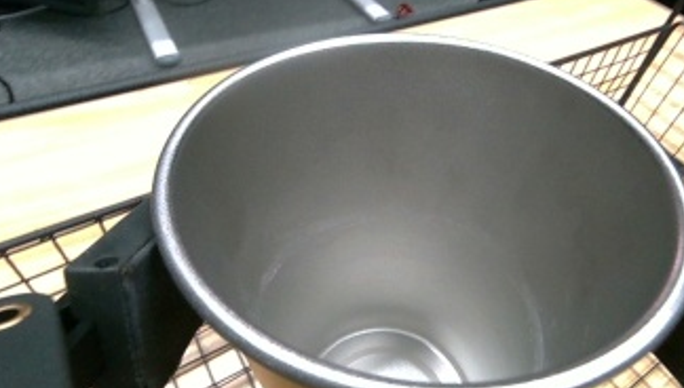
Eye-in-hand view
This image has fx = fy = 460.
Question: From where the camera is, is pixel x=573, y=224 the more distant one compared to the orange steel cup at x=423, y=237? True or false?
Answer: false

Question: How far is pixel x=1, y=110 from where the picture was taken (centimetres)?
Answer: 11.1 centimeters

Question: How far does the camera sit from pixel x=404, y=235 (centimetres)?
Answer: 12.2 centimeters

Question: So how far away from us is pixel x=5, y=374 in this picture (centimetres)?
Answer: 5.2 centimeters

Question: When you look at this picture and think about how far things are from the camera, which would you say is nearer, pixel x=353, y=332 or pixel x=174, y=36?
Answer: pixel x=353, y=332

